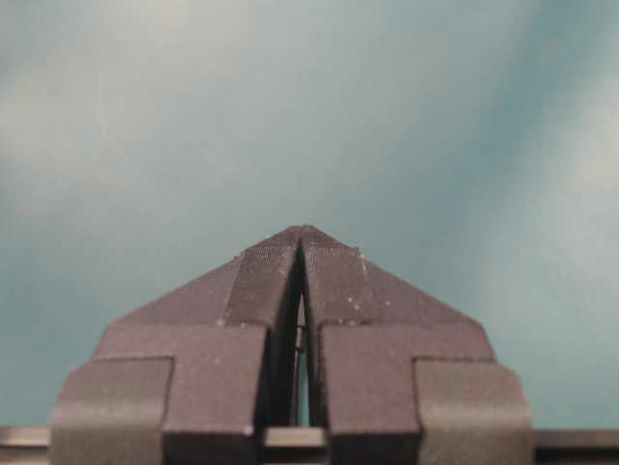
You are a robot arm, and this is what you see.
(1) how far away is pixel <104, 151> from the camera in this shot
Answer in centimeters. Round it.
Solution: Around 28 centimeters.
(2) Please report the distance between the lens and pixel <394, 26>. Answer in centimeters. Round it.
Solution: Depth: 32 centimeters.
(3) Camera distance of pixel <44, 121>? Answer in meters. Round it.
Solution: 0.29 meters or so.
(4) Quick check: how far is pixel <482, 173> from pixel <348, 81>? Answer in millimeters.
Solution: Best guess: 79 millimeters.
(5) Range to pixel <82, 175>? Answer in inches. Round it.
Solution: Somewhere near 11 inches.
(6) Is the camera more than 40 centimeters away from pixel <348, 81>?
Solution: No
